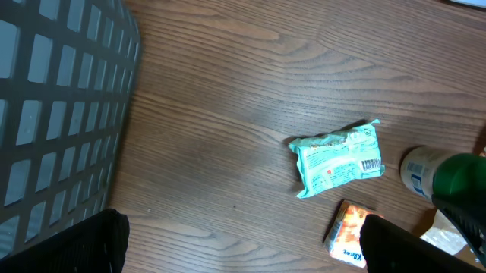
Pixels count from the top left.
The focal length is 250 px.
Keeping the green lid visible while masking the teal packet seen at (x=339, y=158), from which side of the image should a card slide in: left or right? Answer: Left.
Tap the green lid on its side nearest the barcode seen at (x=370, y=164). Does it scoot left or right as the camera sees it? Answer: Right.
